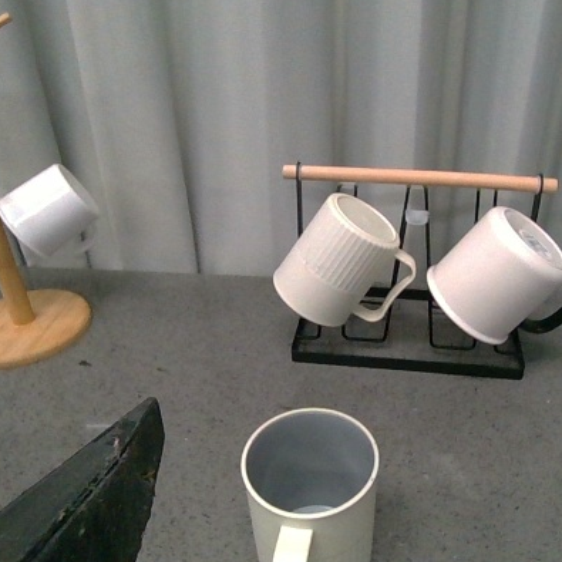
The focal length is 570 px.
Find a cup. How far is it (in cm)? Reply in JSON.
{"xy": [310, 501], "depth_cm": 41.3}
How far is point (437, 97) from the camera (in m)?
0.605
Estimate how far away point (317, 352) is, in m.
0.559
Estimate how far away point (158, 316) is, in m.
0.630
